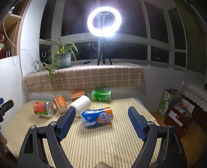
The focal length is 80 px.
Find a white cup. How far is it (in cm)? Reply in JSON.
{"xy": [81, 104], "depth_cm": 33.5}
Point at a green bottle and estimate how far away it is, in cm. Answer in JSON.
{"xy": [101, 95], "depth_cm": 44.0}
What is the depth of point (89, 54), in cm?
113.8
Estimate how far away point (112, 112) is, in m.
0.28
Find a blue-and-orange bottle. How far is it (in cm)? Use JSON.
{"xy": [97, 117], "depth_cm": 27.1}
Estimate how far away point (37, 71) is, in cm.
55.2
